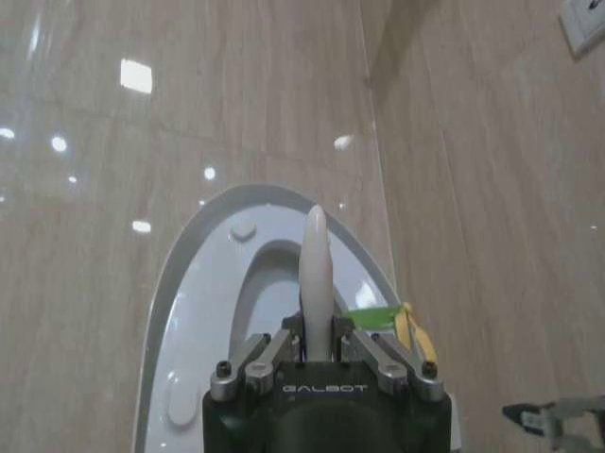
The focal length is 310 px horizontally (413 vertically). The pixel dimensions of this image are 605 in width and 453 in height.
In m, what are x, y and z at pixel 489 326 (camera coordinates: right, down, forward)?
(0.407, 0.158, 0.666)

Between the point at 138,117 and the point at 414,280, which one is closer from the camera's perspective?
the point at 138,117

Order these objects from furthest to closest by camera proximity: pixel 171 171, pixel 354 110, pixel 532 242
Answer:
1. pixel 354 110
2. pixel 171 171
3. pixel 532 242

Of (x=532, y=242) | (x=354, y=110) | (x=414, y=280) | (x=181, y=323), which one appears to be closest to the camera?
(x=181, y=323)

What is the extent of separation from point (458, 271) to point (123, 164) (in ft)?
2.718

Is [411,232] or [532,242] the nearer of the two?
[532,242]

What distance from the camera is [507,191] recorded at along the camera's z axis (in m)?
0.673

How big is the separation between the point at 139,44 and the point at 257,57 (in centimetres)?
33.7

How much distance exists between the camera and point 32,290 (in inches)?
22.37

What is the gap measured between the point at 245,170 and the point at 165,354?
551 millimetres

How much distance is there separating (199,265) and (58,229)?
41.1cm

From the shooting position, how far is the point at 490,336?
2.168 ft

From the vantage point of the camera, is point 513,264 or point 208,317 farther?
point 513,264

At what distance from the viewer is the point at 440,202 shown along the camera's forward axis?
0.837 metres

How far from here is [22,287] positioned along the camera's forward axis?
56.3 cm

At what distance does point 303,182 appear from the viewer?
35.23 inches

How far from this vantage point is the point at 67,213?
2.066 ft

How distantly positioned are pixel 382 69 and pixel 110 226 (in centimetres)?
93.1

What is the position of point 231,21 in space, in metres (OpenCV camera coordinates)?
(-0.233, -0.500, 0.970)

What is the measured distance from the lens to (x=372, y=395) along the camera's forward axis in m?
0.118

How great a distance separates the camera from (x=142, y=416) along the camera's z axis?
298 millimetres

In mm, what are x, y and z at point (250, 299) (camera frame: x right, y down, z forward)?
(-81, 79, 465)

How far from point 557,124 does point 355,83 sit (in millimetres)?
680
